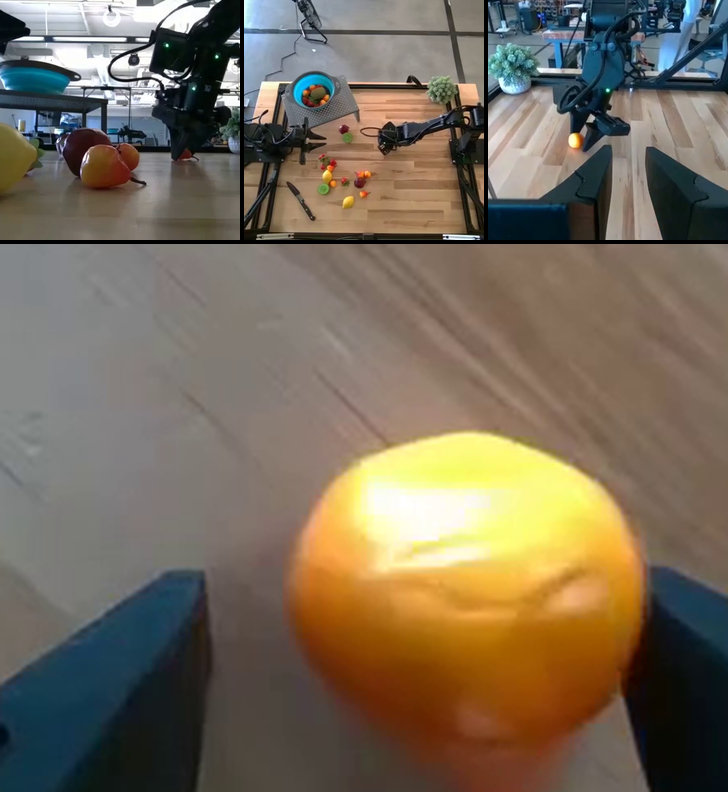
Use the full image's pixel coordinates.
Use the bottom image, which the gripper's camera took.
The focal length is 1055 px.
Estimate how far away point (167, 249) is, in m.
0.113
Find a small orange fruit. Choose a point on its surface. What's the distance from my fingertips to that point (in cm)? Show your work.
Where the fingertips would meet: at (430, 601), depth ≈ 10.9 cm
Small orange fruit: at (470, 594), depth ≈ 8.6 cm
Ahead = object depth - fingertip depth = 8.6 - 10.9 = -2.3 cm
Right of the fingertips ≈ 0.1 cm
Down from the fingertips ≈ -0.4 cm
Straight-line distance = √(ahead² + right² + down²) = √((-2.3)² + 0.1² + (-0.4)²) = 2.3 cm
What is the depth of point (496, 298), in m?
0.115
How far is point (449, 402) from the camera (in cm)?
11.4
